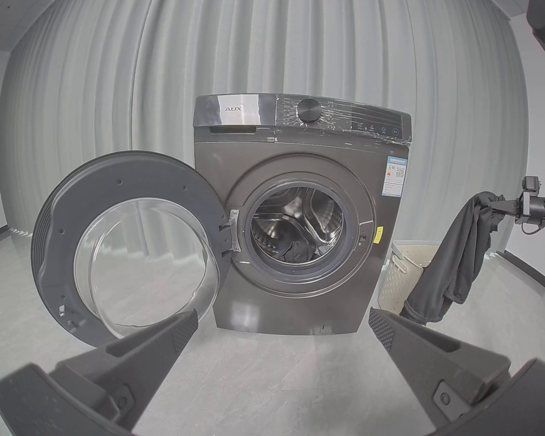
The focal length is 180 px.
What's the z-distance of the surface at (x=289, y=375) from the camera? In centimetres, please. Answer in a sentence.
Relative to the camera, the surface at (x=289, y=375) sits at a depth of 51.2 centimetres.

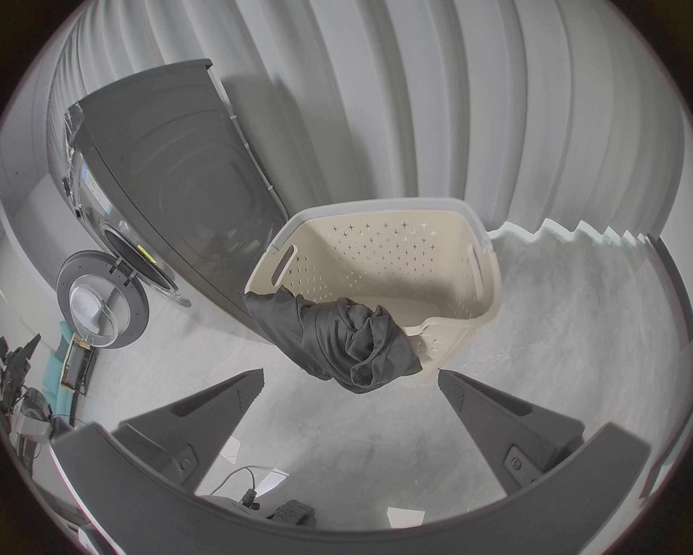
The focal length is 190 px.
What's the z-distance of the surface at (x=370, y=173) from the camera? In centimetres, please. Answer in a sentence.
Relative to the camera, the surface at (x=370, y=173) sits at a depth of 63.9 centimetres.

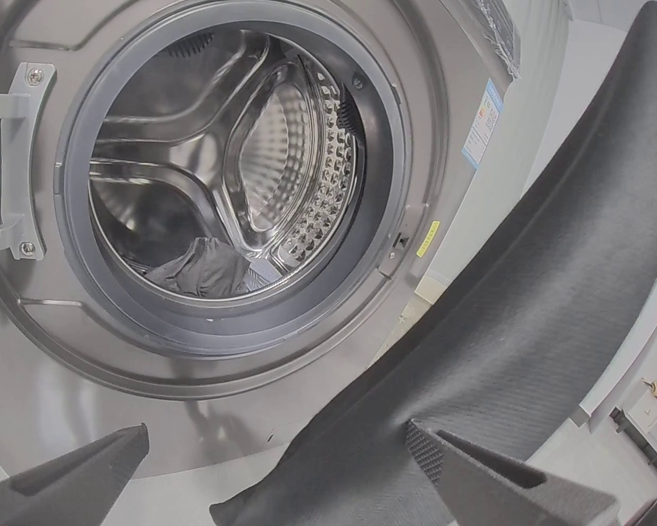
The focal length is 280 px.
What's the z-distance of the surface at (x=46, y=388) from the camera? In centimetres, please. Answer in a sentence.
Relative to the camera, the surface at (x=46, y=388) sits at a depth of 15.1 centimetres.

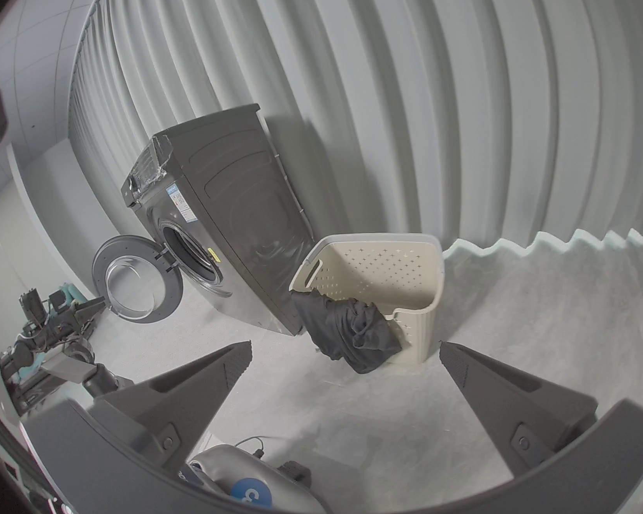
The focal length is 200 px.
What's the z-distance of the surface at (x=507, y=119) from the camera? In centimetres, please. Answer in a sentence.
Relative to the camera, the surface at (x=507, y=119) sits at a depth of 41.8 centimetres.

